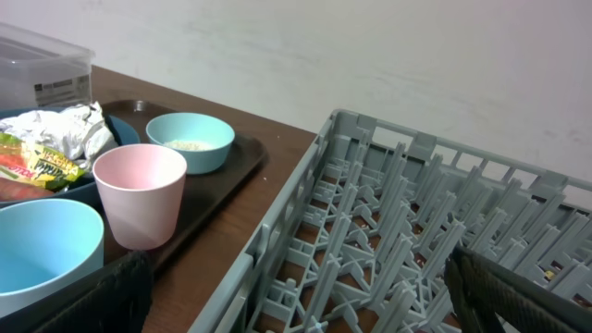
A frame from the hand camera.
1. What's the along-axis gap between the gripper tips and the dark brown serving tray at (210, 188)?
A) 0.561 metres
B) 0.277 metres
B)
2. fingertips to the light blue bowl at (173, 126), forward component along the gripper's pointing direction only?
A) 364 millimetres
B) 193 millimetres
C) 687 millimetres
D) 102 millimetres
A)
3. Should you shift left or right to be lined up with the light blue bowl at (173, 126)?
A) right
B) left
B)
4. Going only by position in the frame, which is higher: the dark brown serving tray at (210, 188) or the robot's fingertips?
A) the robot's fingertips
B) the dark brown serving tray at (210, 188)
B)
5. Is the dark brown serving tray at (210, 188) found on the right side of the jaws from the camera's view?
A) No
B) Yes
A)
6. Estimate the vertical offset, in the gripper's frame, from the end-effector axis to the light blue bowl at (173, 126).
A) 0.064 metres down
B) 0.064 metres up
A)
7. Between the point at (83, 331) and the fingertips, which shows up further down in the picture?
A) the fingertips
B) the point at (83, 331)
B)
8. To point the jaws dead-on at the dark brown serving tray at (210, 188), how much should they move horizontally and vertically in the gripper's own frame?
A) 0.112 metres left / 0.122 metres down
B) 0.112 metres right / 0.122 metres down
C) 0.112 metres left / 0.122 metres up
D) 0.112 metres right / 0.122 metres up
A)
